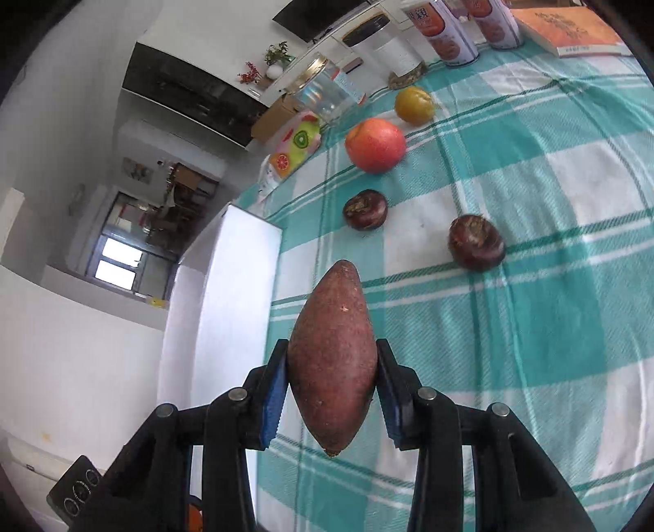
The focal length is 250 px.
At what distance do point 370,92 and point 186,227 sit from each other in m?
4.57

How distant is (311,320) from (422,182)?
0.20 meters

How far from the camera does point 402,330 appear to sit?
197 mm

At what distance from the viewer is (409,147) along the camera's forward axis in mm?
251

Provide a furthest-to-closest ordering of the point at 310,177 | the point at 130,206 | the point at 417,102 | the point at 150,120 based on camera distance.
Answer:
the point at 130,206 → the point at 150,120 → the point at 310,177 → the point at 417,102

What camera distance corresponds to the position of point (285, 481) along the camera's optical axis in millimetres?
230

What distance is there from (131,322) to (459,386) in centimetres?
222.0

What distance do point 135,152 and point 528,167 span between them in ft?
16.56

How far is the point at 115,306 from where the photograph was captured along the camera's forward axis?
2.35 meters

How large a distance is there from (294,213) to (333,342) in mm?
326

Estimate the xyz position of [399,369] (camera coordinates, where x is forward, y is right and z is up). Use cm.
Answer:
(9.3, 2.7, -3.5)

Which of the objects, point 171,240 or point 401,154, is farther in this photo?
point 171,240

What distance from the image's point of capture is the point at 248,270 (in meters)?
0.34

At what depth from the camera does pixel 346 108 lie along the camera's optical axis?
0.34 meters

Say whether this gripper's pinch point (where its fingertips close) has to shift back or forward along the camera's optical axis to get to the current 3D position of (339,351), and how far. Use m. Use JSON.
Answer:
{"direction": "back", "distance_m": 0.034}

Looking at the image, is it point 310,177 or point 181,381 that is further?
point 181,381

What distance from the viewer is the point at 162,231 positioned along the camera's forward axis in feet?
13.45

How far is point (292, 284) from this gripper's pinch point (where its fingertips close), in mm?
211

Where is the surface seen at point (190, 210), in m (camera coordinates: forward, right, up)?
(3.653, -2.370, 1.191)

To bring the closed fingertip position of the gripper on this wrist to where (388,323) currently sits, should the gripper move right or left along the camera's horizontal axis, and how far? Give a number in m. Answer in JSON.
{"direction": "right", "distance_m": 0.048}

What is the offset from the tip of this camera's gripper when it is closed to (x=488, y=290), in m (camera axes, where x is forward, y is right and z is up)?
(0.025, 0.111, 0.030)

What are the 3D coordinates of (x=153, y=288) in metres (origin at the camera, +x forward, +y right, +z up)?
(4.370, -3.752, -0.147)

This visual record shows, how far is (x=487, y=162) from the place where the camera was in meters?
0.18

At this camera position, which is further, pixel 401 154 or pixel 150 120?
pixel 150 120

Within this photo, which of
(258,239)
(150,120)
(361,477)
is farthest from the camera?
(150,120)

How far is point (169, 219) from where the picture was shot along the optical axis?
363.4 cm
